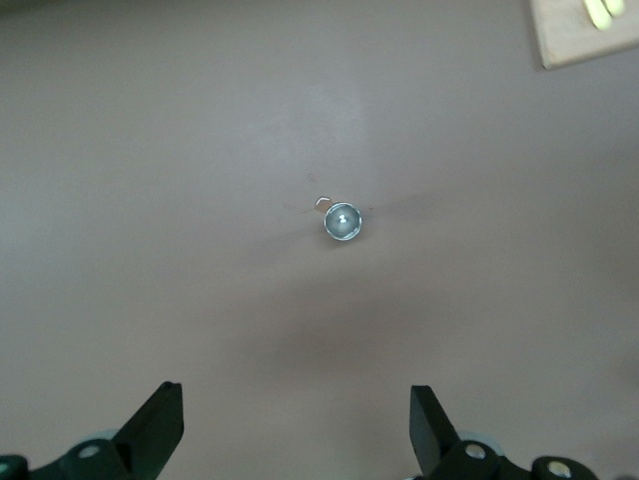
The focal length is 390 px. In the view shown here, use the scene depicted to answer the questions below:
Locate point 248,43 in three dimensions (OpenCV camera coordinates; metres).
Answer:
(-0.110, -0.295, 0.566)

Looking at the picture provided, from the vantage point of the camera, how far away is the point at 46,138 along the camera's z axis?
0.582 meters

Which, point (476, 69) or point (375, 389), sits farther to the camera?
point (375, 389)

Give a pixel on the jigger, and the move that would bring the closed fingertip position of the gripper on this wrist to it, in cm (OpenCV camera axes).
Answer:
(342, 223), offset (4.1, -9.4, 44.1)

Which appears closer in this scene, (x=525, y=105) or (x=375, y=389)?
(x=525, y=105)

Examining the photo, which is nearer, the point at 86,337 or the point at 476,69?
the point at 476,69

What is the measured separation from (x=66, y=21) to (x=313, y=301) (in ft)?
1.810

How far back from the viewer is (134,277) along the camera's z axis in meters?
0.618

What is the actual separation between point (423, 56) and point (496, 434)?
2.091 feet

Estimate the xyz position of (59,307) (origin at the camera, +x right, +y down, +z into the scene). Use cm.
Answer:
(-42.9, 10.3, 62.4)

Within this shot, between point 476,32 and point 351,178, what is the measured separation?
0.281 metres

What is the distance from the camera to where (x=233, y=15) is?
0.559 m

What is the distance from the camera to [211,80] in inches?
22.55

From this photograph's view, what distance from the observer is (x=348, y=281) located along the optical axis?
0.624m

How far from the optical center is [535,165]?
600 millimetres

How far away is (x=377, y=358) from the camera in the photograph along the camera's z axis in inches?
25.39

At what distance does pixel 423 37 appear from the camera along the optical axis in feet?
1.862

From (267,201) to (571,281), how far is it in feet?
1.678
